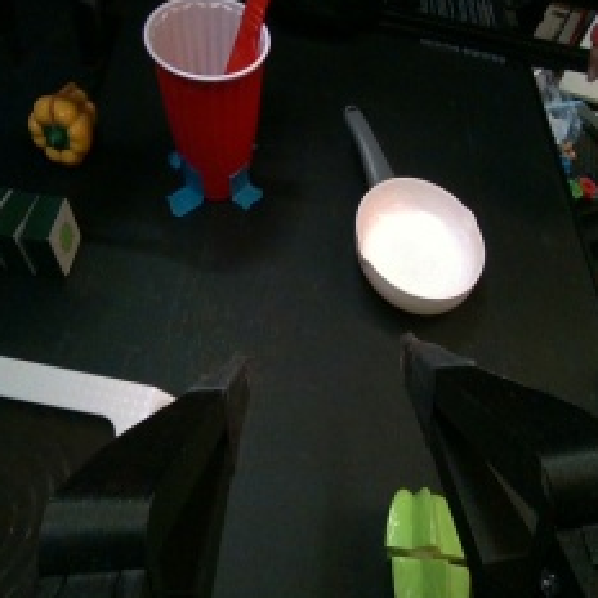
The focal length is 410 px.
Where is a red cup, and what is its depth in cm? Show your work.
Location: (212, 114)
Endpoints: (166, 109), (260, 81)
Span in pixels = sqrt((260 - 166)^2 + (109 - 81)^2) = 98 px
Actual span: about 7.9 cm
Distance from the camera = focal length * actual span / span in pixels = 410 * 7.9 / 98 = 33.1 cm
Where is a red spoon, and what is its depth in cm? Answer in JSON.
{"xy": [246, 50], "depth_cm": 35.4}
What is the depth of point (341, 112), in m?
0.50
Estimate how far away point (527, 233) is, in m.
0.46
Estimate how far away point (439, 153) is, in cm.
50.1
